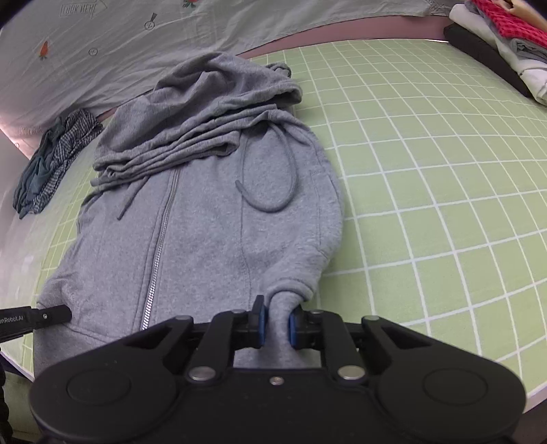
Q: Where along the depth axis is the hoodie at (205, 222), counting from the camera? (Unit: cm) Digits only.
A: 23
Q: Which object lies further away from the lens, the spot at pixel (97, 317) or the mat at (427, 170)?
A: mat at (427, 170)
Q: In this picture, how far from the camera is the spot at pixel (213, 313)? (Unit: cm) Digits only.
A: 17
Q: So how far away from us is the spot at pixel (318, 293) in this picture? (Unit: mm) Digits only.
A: 182
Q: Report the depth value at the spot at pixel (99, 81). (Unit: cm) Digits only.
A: 50
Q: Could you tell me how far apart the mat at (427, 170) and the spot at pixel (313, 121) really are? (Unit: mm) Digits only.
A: 149
